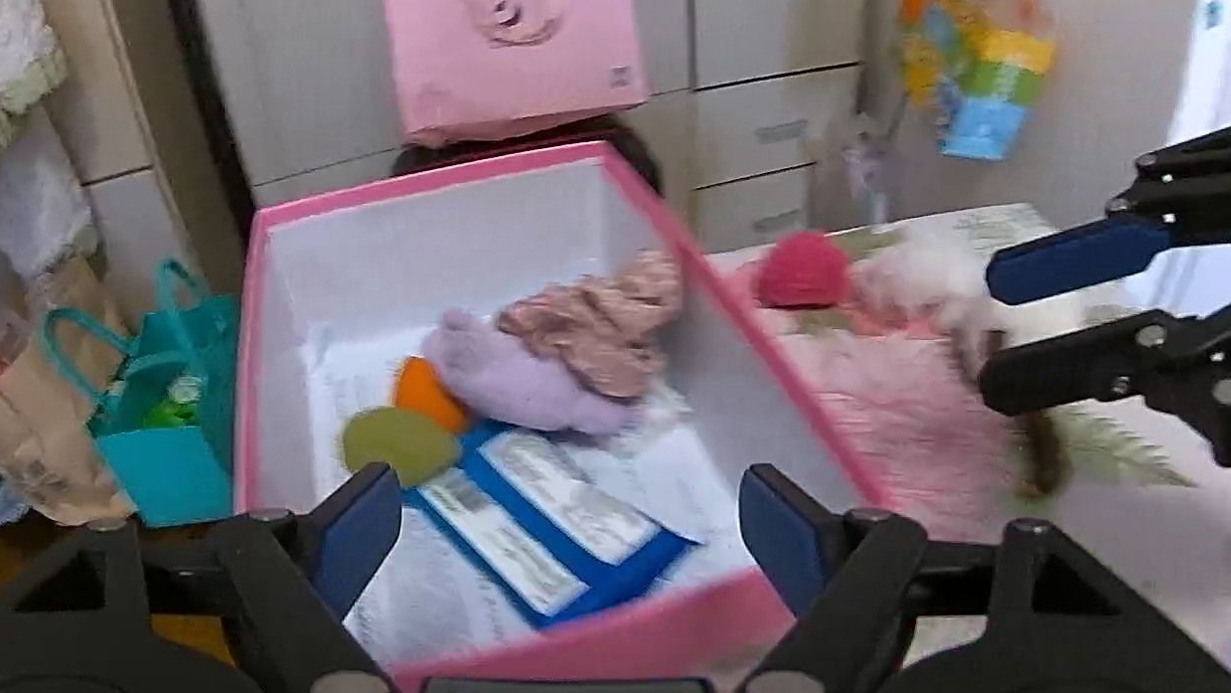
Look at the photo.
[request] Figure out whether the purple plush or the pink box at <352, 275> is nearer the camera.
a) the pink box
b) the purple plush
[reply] b
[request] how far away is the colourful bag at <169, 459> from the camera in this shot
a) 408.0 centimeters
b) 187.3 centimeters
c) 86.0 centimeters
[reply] c
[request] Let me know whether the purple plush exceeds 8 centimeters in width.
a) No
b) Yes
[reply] a
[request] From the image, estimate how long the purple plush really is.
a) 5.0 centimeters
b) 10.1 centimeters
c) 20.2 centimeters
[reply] b
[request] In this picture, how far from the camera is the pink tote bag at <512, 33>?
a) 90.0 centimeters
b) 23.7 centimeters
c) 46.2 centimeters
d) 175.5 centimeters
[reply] a
